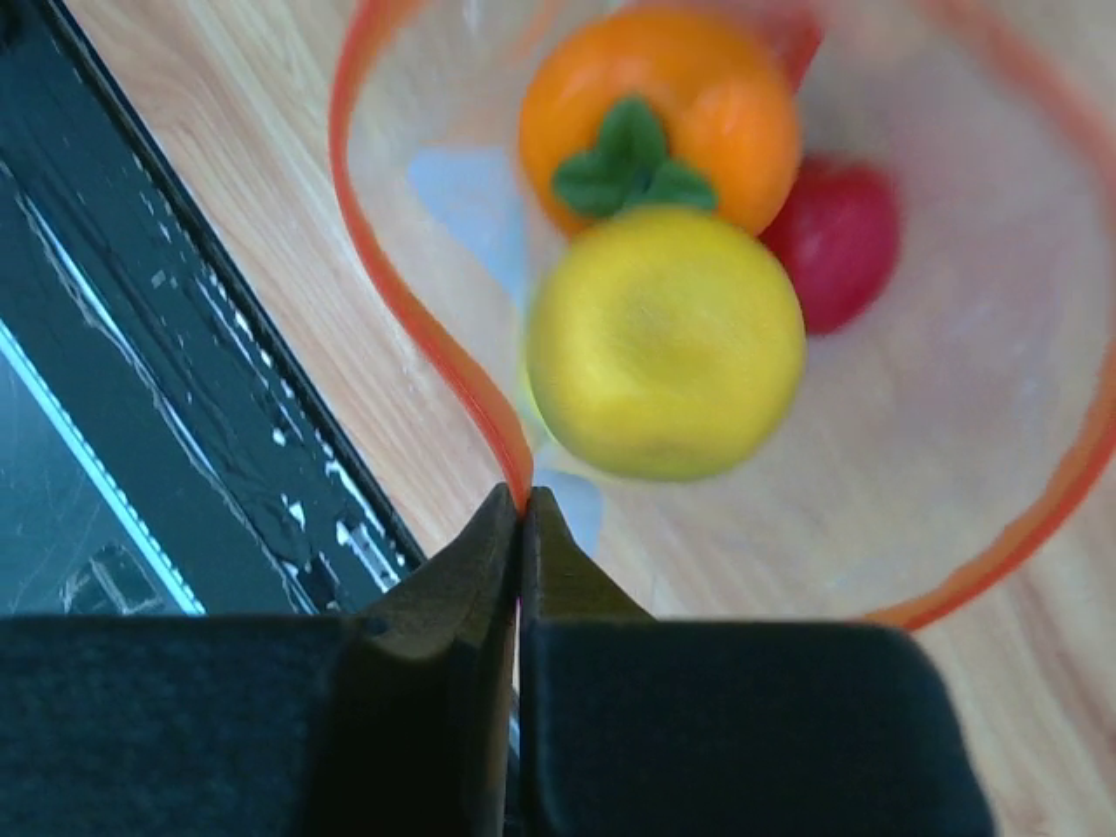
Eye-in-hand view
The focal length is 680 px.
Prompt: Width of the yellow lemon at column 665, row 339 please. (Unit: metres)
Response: Just about 0.070 metres.

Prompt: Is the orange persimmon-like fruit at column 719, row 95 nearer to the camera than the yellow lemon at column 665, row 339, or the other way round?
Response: That's the yellow lemon.

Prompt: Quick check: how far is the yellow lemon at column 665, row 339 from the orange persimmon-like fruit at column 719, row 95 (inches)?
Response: Estimated: 3.0 inches.

